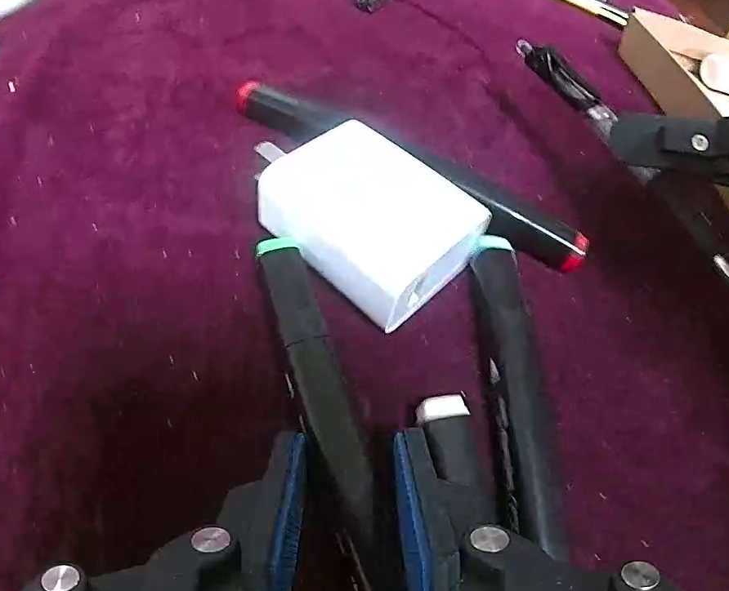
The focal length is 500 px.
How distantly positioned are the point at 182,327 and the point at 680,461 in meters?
0.166

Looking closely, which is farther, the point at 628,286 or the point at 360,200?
the point at 628,286

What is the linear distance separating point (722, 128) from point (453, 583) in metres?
0.136

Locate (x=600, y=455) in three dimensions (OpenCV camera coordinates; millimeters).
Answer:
(72, 48, 137)

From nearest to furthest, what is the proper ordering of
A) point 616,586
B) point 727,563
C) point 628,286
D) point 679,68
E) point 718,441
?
point 616,586 < point 727,563 < point 718,441 < point 628,286 < point 679,68

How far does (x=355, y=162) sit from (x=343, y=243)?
0.107ft

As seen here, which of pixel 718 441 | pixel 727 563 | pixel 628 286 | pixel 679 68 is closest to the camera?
pixel 727 563

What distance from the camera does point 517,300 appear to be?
0.483 ft

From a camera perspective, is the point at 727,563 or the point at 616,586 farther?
the point at 727,563

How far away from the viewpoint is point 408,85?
22.4cm

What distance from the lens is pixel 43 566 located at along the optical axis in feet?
0.311

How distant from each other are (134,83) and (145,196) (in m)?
0.077

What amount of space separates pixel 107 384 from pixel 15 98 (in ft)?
0.544

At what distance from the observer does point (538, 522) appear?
0.363 feet

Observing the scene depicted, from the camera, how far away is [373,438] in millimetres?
130

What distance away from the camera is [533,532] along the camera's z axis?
0.361ft

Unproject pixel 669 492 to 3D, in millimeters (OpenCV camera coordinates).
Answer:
(99, 62, 132)

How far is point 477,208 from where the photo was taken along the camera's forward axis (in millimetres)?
147

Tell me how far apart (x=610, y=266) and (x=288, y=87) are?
0.510ft

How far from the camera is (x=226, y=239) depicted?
159mm

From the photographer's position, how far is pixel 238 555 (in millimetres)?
72

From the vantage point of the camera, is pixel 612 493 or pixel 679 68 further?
pixel 679 68

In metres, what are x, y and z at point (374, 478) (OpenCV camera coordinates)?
(0.002, 0.042, 0.109)
